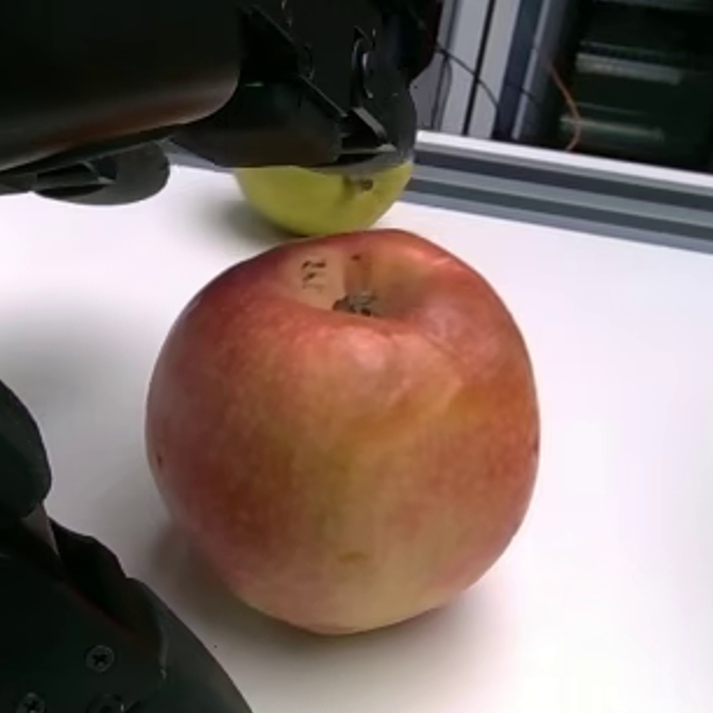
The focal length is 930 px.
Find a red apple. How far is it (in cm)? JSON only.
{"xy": [343, 425], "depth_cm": 12.6}
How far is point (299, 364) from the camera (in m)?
0.129
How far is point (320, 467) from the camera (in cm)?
12.7
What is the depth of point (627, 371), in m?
0.266
